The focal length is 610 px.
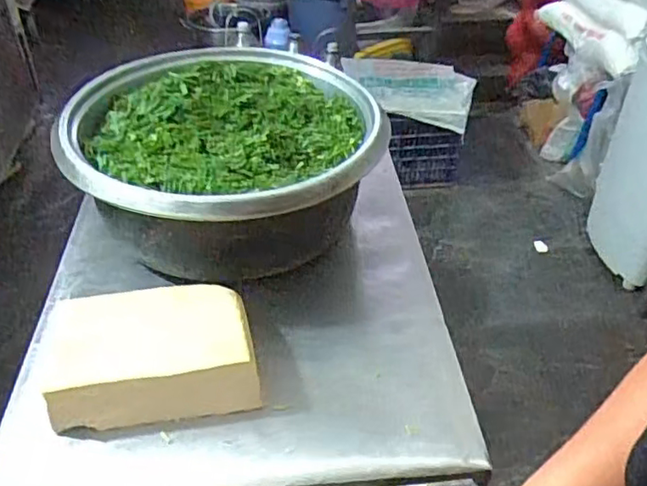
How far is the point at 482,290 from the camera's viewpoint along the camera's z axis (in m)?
1.931

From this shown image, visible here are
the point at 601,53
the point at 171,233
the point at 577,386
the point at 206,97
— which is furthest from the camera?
the point at 601,53

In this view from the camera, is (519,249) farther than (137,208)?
Yes

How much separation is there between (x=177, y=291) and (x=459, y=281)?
138.2 centimetres

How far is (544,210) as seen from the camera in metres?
2.124

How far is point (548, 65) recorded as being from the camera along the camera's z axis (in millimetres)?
2423

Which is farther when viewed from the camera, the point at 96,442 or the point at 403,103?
the point at 403,103

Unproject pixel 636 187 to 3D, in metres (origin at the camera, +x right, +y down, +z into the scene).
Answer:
(0.938, -0.167, 1.816)

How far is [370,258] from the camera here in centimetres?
82.8

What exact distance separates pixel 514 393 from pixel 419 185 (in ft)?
2.767

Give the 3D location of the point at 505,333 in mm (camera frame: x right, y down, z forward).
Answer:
(545, 271, 1813)

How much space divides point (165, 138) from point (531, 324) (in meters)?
1.412

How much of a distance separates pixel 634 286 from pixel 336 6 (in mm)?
1710

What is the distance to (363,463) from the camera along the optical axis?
0.622 metres

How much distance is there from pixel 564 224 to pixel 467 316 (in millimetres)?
549

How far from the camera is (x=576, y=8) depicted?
6.784 ft

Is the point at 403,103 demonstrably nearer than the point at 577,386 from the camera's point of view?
No

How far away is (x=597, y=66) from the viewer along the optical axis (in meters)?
2.030

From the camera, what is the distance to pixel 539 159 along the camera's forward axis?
232.6cm

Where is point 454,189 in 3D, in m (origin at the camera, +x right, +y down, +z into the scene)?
(0.485, -0.196, 2.239)

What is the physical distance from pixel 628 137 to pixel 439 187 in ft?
2.250

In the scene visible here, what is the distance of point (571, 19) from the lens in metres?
2.130

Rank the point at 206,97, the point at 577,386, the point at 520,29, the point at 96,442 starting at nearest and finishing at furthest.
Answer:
the point at 96,442
the point at 206,97
the point at 577,386
the point at 520,29
